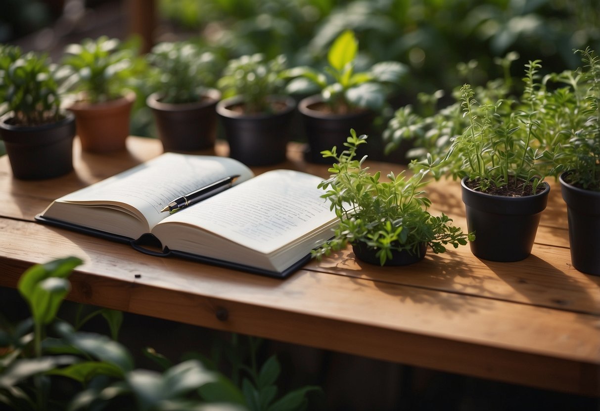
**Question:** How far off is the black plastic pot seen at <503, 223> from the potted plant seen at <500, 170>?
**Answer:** 3.2 in

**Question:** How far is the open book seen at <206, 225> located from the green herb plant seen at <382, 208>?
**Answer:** 8.6 in

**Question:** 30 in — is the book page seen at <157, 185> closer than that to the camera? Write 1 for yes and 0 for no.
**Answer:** 0

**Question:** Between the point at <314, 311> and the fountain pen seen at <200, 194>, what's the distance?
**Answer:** 11.7 in

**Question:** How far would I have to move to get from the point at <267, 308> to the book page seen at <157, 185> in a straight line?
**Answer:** 11.8 in

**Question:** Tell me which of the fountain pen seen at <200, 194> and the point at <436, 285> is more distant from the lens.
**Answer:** the fountain pen seen at <200, 194>

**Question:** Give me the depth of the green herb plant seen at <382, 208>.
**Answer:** 42.7 in

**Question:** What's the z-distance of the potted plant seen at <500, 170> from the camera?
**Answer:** 43.7 in

